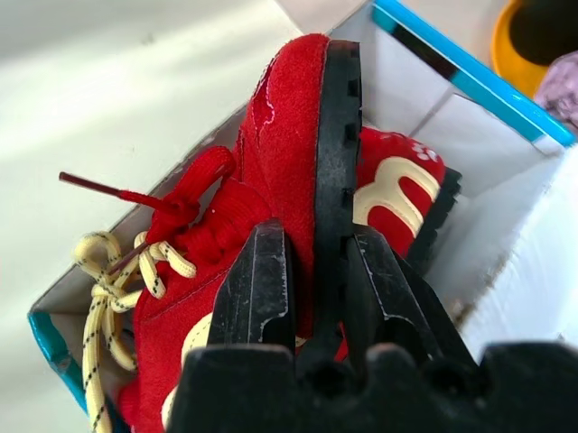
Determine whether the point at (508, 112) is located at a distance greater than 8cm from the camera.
yes

